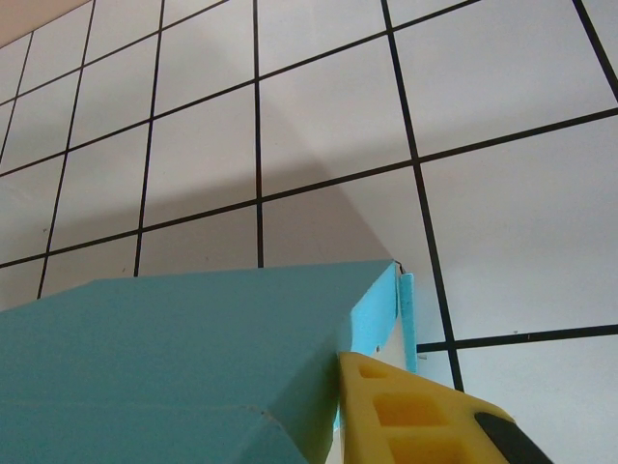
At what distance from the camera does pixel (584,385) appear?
155 mm from the camera.
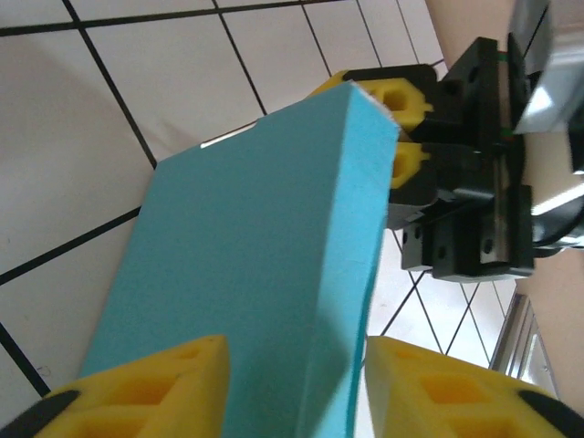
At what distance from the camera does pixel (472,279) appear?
149 mm from the camera.
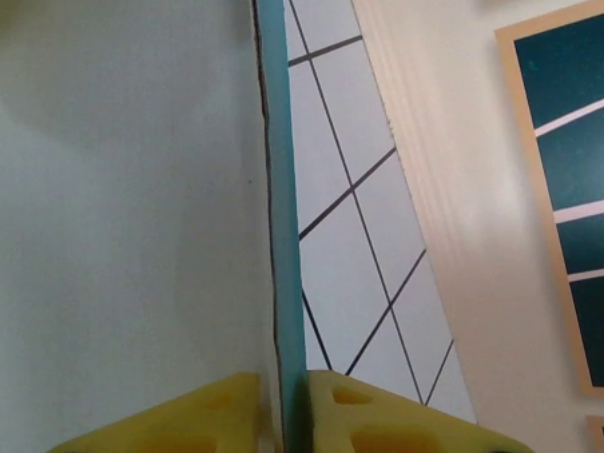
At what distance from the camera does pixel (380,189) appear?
431 mm from the camera.
